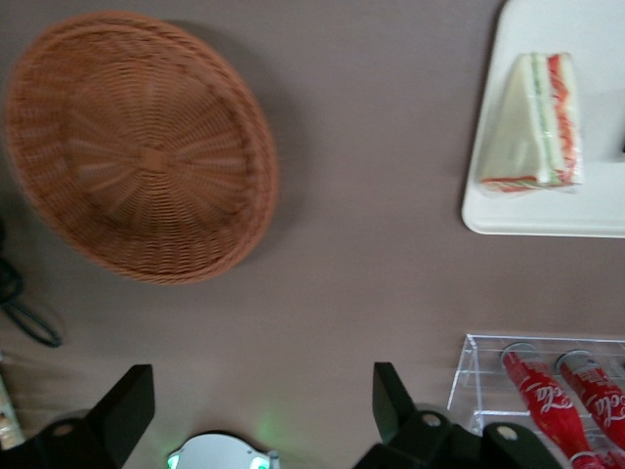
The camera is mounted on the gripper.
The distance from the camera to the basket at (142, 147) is 43.7 cm.
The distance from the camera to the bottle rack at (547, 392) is 47.6 cm.
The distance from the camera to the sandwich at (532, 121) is 35.8 cm.
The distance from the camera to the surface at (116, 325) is 58.1 cm.
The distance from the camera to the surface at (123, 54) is 38.7 cm.
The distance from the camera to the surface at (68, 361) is 62.1 cm.
